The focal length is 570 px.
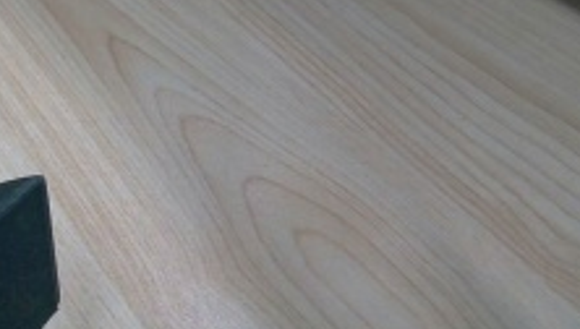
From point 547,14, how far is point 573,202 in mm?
201

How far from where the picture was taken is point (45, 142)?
0.792ft

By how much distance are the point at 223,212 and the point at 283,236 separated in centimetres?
2.6

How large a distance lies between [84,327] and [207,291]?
4.3 cm

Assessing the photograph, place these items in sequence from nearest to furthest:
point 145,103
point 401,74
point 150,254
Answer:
point 150,254
point 145,103
point 401,74

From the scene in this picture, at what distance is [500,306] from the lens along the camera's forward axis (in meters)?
0.225

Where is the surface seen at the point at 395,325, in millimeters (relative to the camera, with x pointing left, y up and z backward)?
(-39, -59, -210)

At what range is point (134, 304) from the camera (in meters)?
0.196

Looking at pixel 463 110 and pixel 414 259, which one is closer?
pixel 414 259

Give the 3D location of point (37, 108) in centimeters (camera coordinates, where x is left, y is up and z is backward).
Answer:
(11.5, 2.6, -25.6)

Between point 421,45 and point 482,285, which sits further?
point 421,45

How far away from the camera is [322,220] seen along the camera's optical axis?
0.786ft

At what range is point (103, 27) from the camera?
309mm

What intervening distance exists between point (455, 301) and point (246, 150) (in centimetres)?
11.0

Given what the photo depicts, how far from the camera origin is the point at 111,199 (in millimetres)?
227

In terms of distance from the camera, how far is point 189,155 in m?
0.252

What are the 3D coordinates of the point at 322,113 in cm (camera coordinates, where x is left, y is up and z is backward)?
(-1.6, 2.6, -29.1)

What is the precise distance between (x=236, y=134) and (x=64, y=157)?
7.7 centimetres

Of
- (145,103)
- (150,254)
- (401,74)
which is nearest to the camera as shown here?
(150,254)

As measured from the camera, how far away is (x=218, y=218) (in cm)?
23.0

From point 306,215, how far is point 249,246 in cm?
3.1

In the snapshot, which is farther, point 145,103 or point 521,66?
point 521,66

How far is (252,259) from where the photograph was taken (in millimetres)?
219
